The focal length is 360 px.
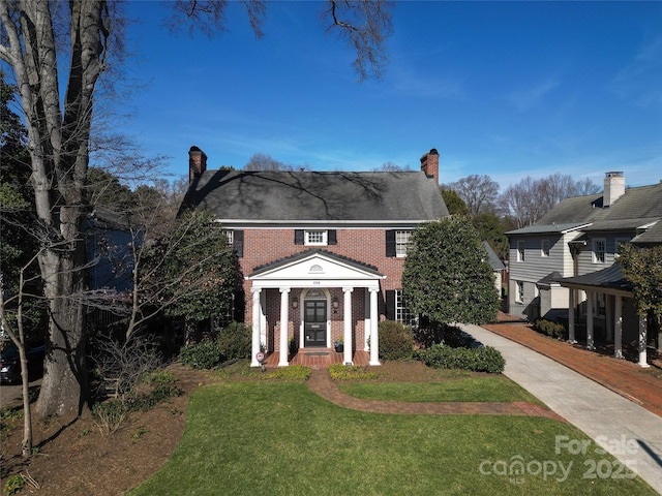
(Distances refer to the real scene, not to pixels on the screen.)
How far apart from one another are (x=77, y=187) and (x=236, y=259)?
25.0 ft

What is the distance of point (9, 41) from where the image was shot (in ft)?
31.2

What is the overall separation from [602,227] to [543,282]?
4.56 m

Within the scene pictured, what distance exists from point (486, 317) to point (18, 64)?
16.9 m

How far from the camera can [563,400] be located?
37.9 feet

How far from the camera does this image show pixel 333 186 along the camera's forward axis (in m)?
19.7

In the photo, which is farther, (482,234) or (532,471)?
(482,234)

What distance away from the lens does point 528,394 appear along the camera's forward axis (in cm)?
1192

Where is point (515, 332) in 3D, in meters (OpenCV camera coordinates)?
(10.85, 4.95, 21.20)

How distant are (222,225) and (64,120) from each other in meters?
7.46

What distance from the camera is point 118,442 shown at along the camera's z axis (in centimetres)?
860

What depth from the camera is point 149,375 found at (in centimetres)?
1228

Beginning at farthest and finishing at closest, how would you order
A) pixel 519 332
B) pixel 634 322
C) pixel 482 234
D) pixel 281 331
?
pixel 482 234 → pixel 519 332 → pixel 634 322 → pixel 281 331

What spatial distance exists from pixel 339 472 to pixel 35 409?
8663 mm

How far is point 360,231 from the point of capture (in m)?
17.2

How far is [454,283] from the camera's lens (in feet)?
47.5

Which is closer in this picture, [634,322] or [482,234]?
[634,322]

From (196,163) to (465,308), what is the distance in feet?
51.4

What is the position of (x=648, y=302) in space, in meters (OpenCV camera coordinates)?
(11.54, 1.98, 13.13)

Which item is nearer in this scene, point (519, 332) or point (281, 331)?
point (281, 331)

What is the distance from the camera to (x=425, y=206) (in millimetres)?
18125

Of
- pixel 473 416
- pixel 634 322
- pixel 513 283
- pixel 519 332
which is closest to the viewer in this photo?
pixel 473 416

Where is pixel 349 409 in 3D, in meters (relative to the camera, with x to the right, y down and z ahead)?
(0.54, 4.81, 10.72)
